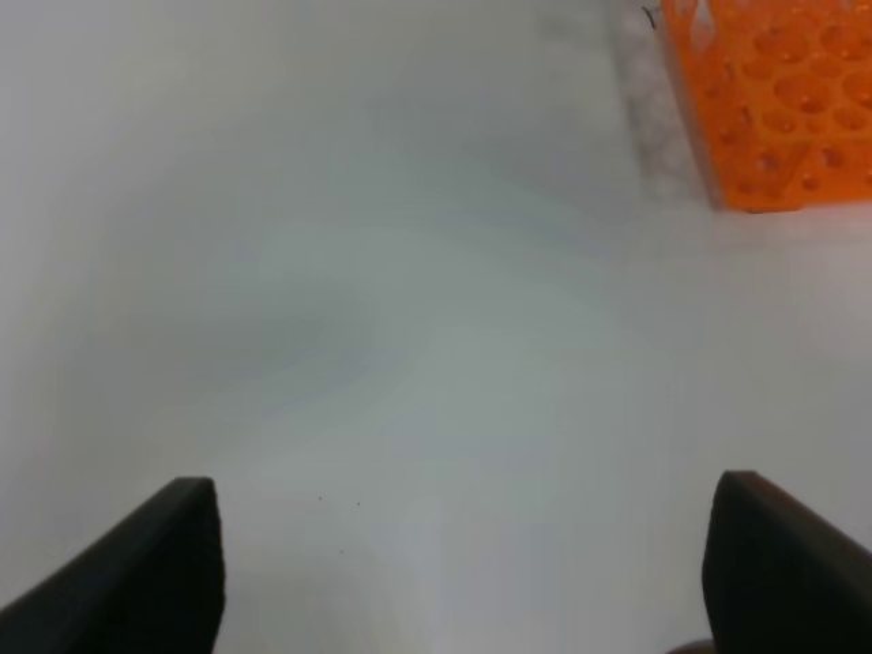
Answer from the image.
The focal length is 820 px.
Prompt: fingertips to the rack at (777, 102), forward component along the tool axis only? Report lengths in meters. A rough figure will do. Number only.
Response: 0.32

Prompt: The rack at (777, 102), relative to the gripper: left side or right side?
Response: right

